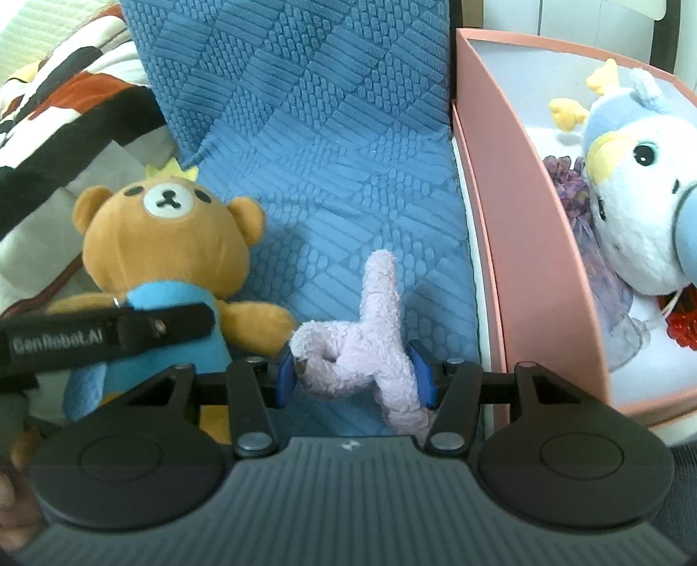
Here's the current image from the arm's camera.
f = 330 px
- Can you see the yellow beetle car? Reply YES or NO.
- NO.
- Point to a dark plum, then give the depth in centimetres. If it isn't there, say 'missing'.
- missing
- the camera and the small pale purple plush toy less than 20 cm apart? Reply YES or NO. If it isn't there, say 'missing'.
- YES.
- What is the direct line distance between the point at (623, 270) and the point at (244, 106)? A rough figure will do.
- Straight line: 39 cm.
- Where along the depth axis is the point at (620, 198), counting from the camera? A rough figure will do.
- About 14 cm from the camera.
